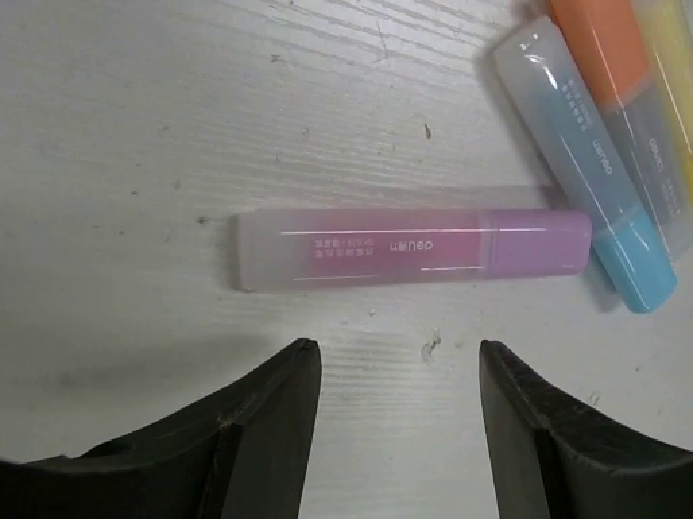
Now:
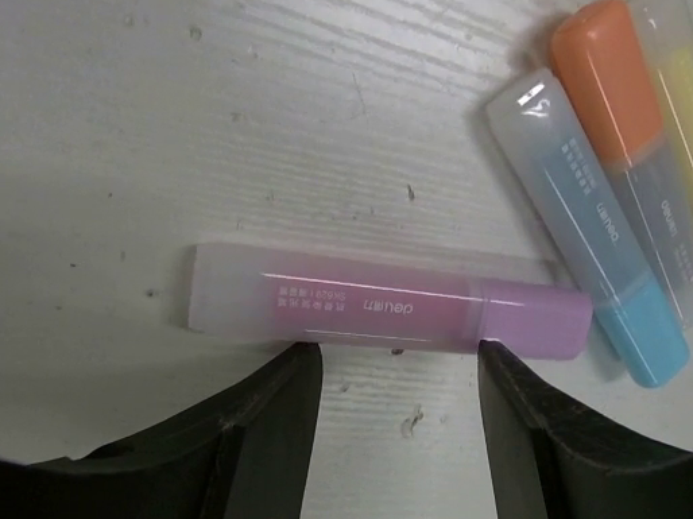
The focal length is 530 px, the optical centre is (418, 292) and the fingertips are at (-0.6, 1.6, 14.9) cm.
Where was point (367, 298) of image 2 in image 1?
[392, 240]
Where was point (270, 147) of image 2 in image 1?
[304, 87]
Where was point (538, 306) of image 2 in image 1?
[541, 230]
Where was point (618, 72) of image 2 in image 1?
[609, 18]
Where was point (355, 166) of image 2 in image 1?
[379, 106]
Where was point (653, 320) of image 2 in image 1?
[643, 249]
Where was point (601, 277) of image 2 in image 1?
[597, 208]
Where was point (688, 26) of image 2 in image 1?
out of view
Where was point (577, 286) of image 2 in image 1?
[574, 210]
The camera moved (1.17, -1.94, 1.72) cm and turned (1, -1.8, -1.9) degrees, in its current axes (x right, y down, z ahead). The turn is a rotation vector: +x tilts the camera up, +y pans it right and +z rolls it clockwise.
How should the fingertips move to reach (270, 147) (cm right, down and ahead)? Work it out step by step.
In image 1: (304, 87)
Lens distortion: small
Without the rotation = (304, 87) rotated by (-1, 1.8, 1.9) degrees = (329, 95)
Parallax in x = 329 − 270 = 59 px
Pixels from centre = 329 − 418 = -89 px
Depth = (focal length × move right − pixels from centre × move ahead) / parallax = (530 × 1.17 − (-89) × 1.72) / 59 = (620.1 − (-153.08)) / 59 = 773.18 / 59 = 13.1 cm
Right of the camera = (x − centre x) × depth / focal length = (270 − 418) × 13.1 / 530 = -3.7 cm
Down from the camera = (y − centre y) × depth / focal length = (147 − 292) × 13.1 / 530 = -3.6 cm
Offset = (right, down, depth) − fingertips = (-3.7, -3.6, 13.1) − (-0.6, 1.6, 14.9) = (-3.1, -5.2, -1.8) cm
Between the fingers? no
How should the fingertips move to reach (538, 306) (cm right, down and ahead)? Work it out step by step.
In image 1: (541, 230)
Lens distortion: small
Without the rotation = (541, 230) rotated by (-1, 1.8, 1.9) degrees = (560, 243)
Parallax in y = 243 − 306 = -63 px
Pixels from centre = 243 − 292 = -49 px
Depth = (focal length × move down − pixels from centre × move ahead) / parallax = (530 × (-1.94) − (-49) × 1.72) / (-63) = (-1028.2 − (-84.28)) / (-63) = -943.92 / (-63) = 15.0 cm
Right of the camera = (x − centre x) × depth / focal length = (538 − 418) × 15.0 / 530 = 3.4 cm
Down from the camera = (y − centre y) × depth / focal length = (306 − 292) × 15.0 / 530 = 0.4 cm
Offset = (right, down, depth) − fingertips = (3.4, 0.4, 15.0) − (-0.6, 1.6, 14.9) = (4.0, -1.2, 0.1) cm
Between the fingers? maybe
